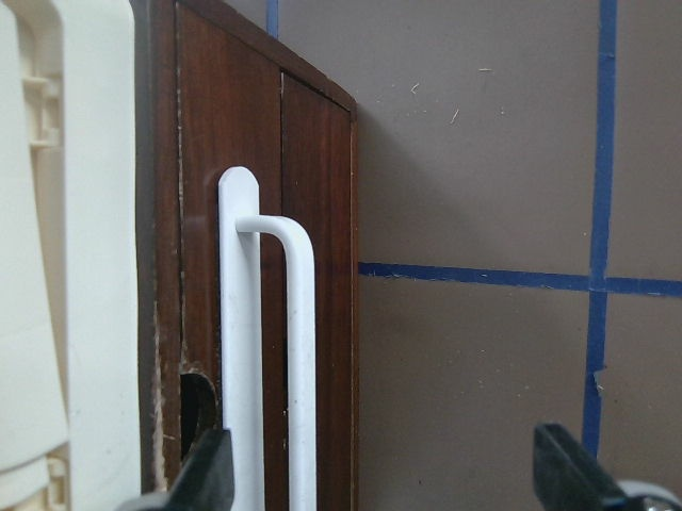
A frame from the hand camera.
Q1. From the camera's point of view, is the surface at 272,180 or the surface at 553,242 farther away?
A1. the surface at 553,242

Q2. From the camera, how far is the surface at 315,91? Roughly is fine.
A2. around 293 millimetres

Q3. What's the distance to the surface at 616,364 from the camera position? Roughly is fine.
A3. around 304 millimetres

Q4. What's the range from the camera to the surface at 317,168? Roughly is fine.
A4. around 298 millimetres

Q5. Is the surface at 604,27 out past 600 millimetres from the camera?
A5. no

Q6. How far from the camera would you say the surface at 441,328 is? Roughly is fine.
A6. around 344 millimetres

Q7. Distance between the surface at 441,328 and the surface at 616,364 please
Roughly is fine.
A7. around 109 millimetres

